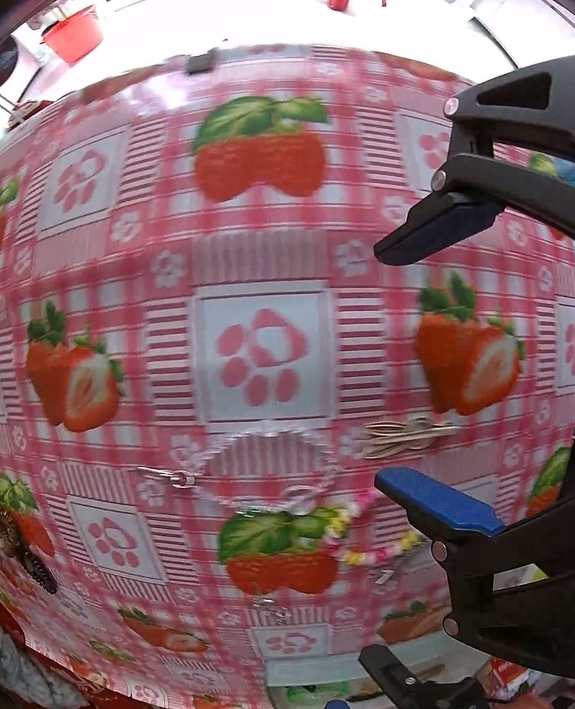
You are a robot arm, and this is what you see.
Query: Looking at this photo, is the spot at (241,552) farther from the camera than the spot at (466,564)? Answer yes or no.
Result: yes
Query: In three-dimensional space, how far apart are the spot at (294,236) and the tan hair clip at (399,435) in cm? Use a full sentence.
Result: In the real scene, the spot at (294,236) and the tan hair clip at (399,435) are separated by 12.2 centimeters, point to point.
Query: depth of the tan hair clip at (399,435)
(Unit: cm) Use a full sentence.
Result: The estimated depth of the tan hair clip at (399,435) from the camera is 15.2 centimeters.
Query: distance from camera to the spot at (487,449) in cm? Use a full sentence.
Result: Relative to the camera, the spot at (487,449) sits at a depth of 15.6 centimeters.
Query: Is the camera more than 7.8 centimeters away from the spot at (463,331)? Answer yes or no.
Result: yes
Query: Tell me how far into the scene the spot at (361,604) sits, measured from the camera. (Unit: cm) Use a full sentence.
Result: The spot at (361,604) lies at roughly 16.4 centimeters from the camera.
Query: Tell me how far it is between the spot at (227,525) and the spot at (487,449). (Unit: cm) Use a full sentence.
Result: The 3D distance between the spot at (227,525) and the spot at (487,449) comes to 17.5 centimeters.
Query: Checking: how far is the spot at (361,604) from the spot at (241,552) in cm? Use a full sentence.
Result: The estimated distance from the spot at (241,552) to the spot at (361,604) is 11.2 centimeters.
